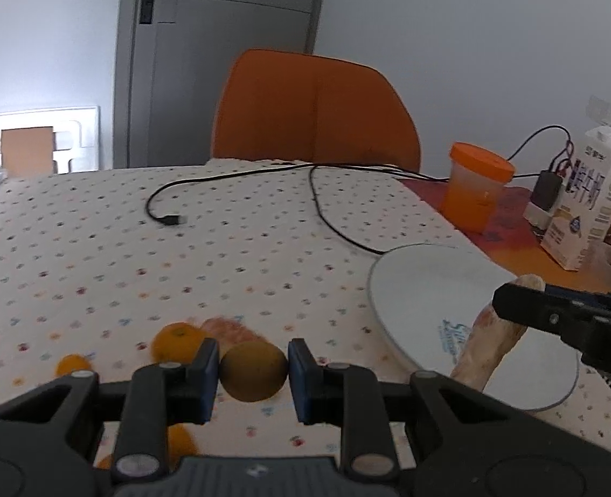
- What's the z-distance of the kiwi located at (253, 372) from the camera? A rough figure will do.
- 13 cm
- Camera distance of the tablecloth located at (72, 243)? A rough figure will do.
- 33 cm
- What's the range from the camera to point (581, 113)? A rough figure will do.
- 73 cm
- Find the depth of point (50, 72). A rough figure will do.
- 125 cm
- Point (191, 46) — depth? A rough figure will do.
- 147 cm
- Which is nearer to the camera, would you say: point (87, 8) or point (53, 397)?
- Point (53, 397)
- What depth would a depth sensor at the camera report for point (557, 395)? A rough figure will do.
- 24 cm
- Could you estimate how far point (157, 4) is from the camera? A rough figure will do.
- 131 cm
